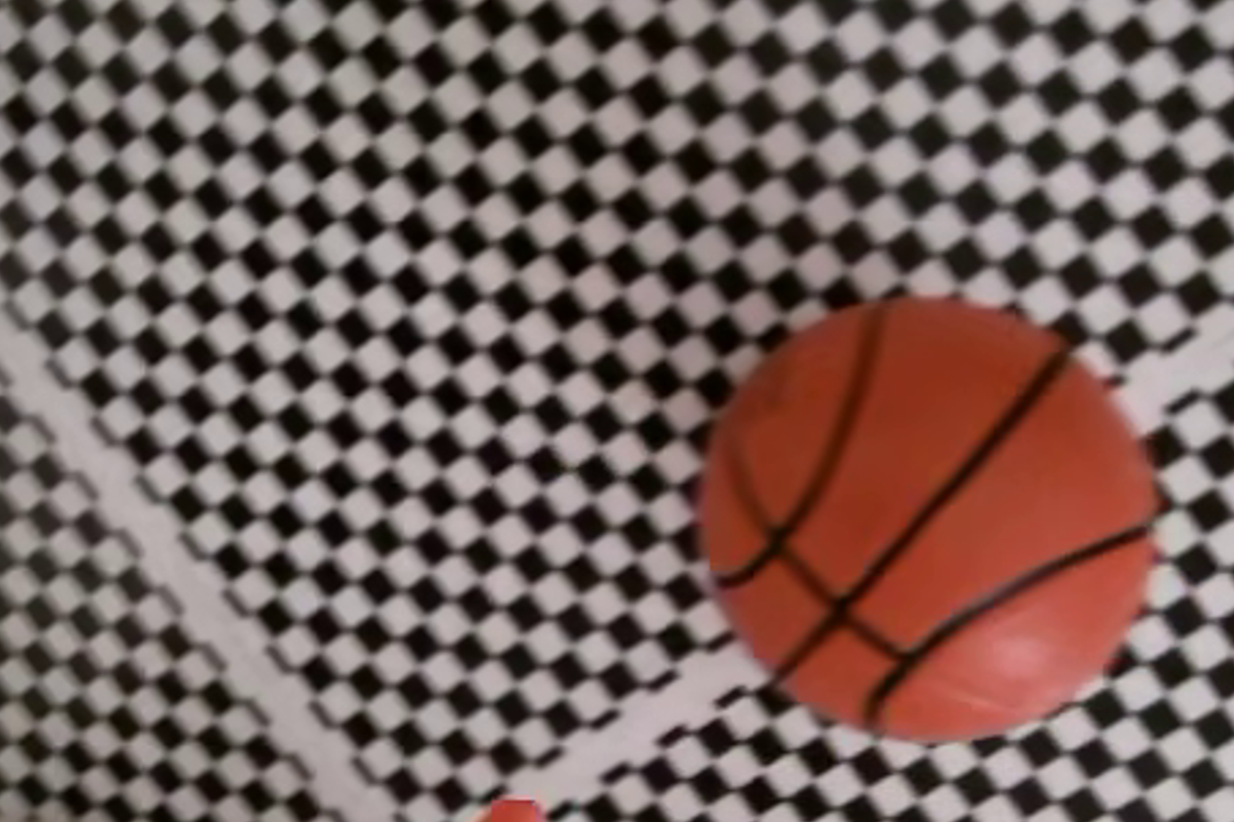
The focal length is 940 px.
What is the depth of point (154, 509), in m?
0.18
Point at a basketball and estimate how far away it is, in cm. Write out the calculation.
Location: (929, 490)
Edges: (820, 325), (1037, 717)
Span in pixels = √((1037 − 820)² + (717 − 325)²) = 448 px
Actual span ≈ 5.9 cm
Depth = focal length × actual span ÷ span in pixels = 940 × 5.9 ÷ 448 = 12.4 cm
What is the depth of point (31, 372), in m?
0.18
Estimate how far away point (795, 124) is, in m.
0.16
